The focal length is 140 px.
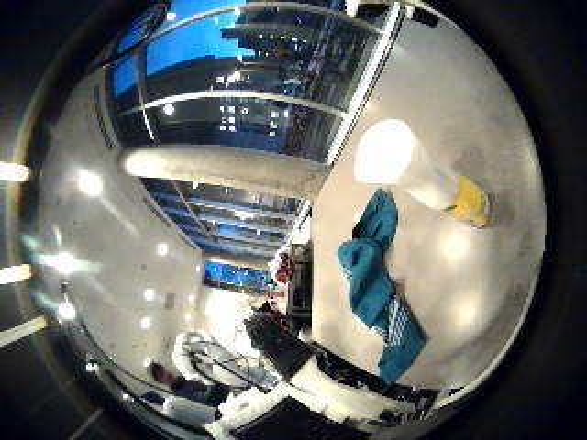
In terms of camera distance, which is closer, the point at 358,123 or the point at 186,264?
the point at 358,123

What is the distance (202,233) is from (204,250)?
4.265 ft

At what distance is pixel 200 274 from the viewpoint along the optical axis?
17.866 feet

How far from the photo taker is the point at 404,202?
298 mm

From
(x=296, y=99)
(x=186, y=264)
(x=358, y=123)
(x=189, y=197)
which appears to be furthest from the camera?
(x=186, y=264)

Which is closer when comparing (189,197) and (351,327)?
(351,327)

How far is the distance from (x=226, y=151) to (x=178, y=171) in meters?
0.814

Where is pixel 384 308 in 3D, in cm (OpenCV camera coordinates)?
(20.9, 21.1, 24.2)

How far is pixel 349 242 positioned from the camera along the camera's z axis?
0.385 metres

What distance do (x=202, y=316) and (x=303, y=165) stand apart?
6.853 metres

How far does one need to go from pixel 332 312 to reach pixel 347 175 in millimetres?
638

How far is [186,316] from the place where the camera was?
369.2 cm

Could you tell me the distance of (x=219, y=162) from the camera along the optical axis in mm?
1623

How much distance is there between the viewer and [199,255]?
5.538 meters

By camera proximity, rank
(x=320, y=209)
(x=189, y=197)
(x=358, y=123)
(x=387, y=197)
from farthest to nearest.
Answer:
1. (x=189, y=197)
2. (x=320, y=209)
3. (x=358, y=123)
4. (x=387, y=197)

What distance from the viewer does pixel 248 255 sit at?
6.268 meters

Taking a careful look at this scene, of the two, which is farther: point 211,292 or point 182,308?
point 211,292

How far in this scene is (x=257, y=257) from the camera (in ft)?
20.806

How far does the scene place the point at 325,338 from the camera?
499 mm

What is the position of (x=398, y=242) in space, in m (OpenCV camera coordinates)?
(0.272, 0.067, 0.297)

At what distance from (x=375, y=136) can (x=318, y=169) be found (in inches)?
57.54

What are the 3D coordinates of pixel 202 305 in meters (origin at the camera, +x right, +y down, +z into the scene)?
(-3.955, 3.888, 4.734)

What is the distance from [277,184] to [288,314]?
164.2 cm
